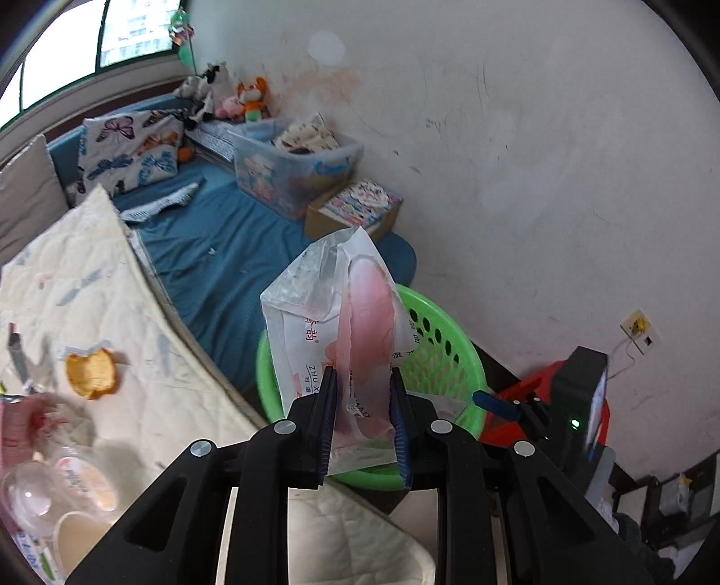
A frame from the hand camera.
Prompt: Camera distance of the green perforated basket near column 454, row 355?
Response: 36.5 centimeters

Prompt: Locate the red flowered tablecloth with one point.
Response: no red flowered tablecloth in view

